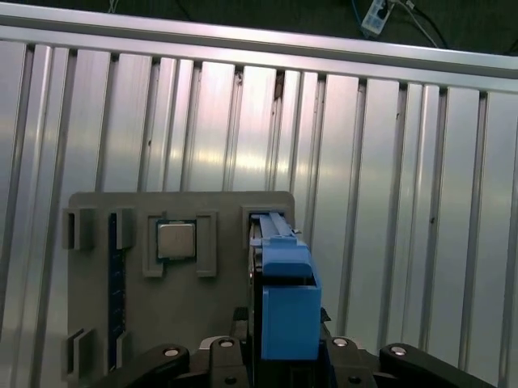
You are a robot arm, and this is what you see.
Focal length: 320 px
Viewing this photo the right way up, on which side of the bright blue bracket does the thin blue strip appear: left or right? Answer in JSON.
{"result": "left"}
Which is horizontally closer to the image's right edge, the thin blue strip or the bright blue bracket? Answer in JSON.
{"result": "the bright blue bracket"}
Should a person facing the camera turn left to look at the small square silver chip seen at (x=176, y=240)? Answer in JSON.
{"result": "no"}
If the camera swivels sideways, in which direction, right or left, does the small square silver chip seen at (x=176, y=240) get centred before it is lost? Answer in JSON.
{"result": "left"}
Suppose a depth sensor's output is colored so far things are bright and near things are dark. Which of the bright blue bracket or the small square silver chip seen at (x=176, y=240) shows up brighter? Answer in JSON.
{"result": "the small square silver chip"}
